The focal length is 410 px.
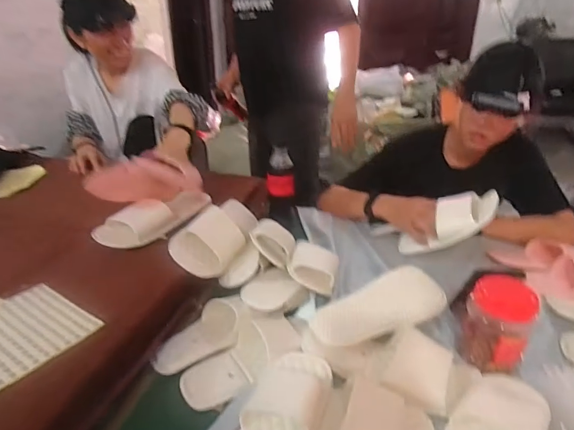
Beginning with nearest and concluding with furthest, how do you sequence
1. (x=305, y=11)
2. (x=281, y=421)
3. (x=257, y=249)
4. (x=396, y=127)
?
(x=281, y=421) → (x=257, y=249) → (x=305, y=11) → (x=396, y=127)

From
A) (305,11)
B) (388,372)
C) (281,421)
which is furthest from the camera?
(305,11)

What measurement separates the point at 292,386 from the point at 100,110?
1091 millimetres

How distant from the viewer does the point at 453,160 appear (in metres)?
1.18

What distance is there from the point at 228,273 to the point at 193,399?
0.25m

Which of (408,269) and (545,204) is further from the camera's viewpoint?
(545,204)

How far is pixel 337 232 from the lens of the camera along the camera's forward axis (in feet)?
3.40

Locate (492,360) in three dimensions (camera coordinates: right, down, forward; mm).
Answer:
(311, 220, 620)

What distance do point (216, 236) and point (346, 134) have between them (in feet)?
2.34

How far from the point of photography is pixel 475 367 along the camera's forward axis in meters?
0.63

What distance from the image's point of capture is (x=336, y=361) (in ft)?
2.06

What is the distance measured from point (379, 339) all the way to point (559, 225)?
0.66m

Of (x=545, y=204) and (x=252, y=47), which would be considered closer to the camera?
(x=545, y=204)

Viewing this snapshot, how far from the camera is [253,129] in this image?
1713 mm

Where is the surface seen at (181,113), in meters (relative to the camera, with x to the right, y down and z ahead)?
(-0.277, -0.267, 1.074)

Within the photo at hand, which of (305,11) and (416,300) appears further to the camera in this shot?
(305,11)

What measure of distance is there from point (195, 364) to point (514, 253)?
76.0 centimetres

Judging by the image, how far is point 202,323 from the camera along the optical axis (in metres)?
0.70

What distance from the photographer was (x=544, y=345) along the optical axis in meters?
0.70

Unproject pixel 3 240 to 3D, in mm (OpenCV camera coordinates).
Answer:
(-572, 52, 827)

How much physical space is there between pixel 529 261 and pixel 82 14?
125.3 centimetres

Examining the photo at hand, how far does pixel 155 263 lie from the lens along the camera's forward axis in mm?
919

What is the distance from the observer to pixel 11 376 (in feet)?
1.63
